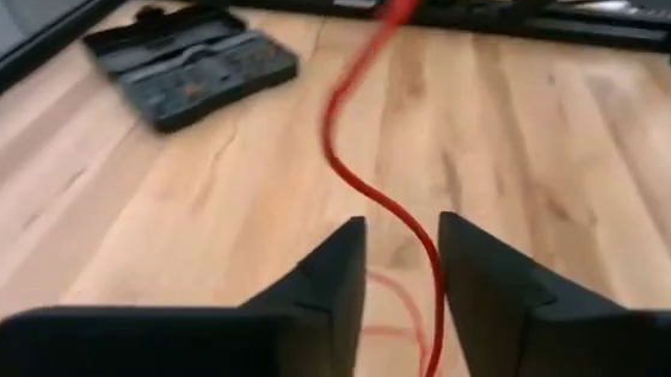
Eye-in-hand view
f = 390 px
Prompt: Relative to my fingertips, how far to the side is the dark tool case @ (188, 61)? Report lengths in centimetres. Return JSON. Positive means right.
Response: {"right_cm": -19.0}

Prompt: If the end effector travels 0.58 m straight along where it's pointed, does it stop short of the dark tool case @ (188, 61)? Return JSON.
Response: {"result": false}

